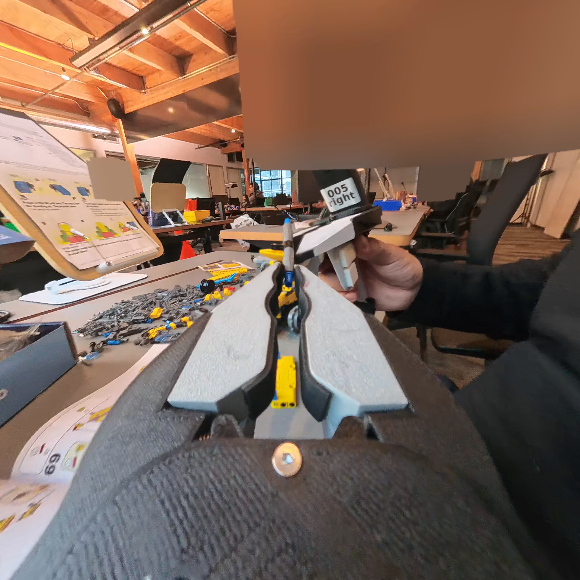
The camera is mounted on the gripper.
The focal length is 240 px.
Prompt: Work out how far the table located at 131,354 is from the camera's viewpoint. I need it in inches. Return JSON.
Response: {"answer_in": 12.7}

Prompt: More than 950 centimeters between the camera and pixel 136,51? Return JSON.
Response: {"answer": false}

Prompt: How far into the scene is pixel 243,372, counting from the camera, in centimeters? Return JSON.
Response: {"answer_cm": 7.2}

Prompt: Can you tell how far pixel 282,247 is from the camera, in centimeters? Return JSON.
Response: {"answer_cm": 19.1}

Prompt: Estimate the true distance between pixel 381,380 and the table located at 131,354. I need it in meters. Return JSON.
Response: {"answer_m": 0.352}

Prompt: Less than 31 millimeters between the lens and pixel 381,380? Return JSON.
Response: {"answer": false}

